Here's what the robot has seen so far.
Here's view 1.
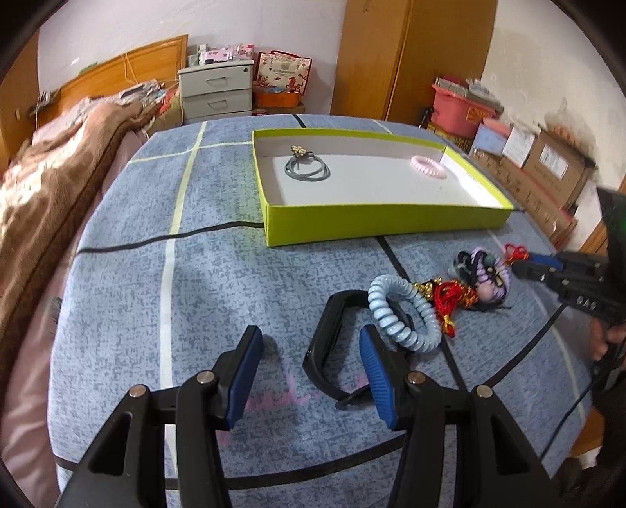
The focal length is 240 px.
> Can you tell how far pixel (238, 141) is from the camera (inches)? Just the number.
10.7
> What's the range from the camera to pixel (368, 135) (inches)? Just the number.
10.1
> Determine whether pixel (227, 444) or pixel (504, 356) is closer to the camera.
pixel (227, 444)
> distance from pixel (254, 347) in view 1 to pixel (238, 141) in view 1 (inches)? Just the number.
10.7
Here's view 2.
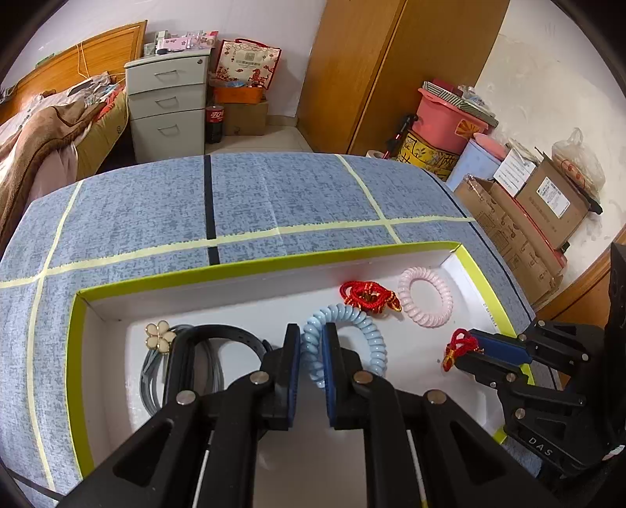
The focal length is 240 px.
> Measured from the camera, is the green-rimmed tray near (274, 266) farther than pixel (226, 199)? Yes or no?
No
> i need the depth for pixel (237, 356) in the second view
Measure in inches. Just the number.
4.6
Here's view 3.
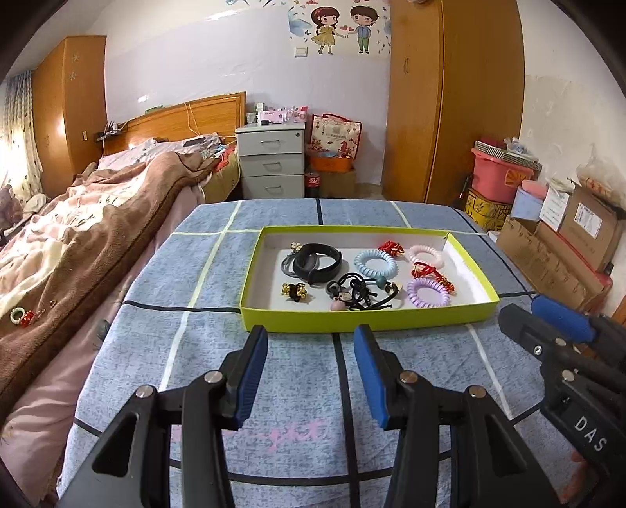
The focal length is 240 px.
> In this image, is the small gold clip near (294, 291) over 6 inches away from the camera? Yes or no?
Yes
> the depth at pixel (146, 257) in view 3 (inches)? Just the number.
20.6
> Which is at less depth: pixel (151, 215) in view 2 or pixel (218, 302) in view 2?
pixel (218, 302) in view 2
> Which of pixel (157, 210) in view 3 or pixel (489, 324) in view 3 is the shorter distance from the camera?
pixel (489, 324) in view 3
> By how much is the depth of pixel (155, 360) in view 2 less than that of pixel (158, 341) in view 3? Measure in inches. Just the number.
3.8
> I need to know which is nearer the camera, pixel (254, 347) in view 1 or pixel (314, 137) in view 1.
pixel (254, 347) in view 1
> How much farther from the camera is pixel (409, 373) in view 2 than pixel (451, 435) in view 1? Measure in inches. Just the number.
1.7
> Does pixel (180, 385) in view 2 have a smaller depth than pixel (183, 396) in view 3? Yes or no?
No
